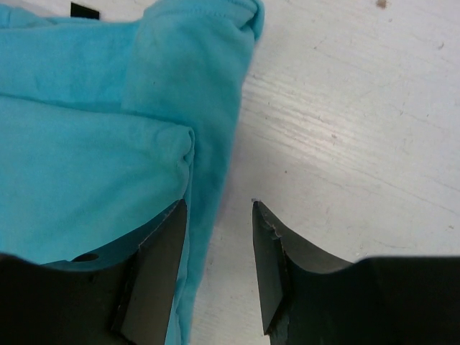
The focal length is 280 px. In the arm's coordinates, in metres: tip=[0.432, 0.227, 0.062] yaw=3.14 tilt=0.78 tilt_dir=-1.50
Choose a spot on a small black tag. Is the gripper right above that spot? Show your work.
Small black tag: pixel (79, 11)
Where the gripper would land: (224, 195)
Error right in the picture ≈ -0.092 m
Error up in the picture ≈ 0.117 m
Picture right, in the arm's axes = (cos(yaw), sin(yaw)) = (cos(3.14), sin(3.14)) = (-1.000, 0.002)
Picture up, in the arm's axes = (-sin(yaw), cos(yaw)) = (-0.002, -1.000)
Move = error right × picture right + error up × picture up = -0.092 × (-1.000, 0.002) + 0.117 × (-0.002, -1.000) = (0.092, -0.117) m
New position = tip + move = (0.432, 0.227) + (0.092, -0.117) = (0.524, 0.110) m
Distance to move = √(0.092² + (-0.117)²) = 0.149 m
Lined up (within 0.02 m)? 0.149 ≥ 0.02, so no
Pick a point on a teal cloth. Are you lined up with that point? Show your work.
Teal cloth: pixel (118, 111)
Where the gripper would land: (224, 195)
Error right in the picture ≈ -0.064 m
Error up in the picture ≈ 0.053 m
Picture right, in the arm's axes = (cos(yaw), sin(yaw)) = (cos(3.14), sin(3.14)) = (-1.000, 0.002)
Picture up, in the arm's axes = (-sin(yaw), cos(yaw)) = (-0.002, -1.000)
Move = error right × picture right + error up × picture up = -0.064 × (-1.000, 0.002) + 0.053 × (-0.002, -1.000) = (0.064, -0.053) m
New position = tip + move = (0.432, 0.227) + (0.064, -0.053) = (0.496, 0.174) m
Distance to move = √(0.064² + (-0.053)²) = 0.083 m
Lined up (within 0.02 m)? 0.083 ≥ 0.02, so no
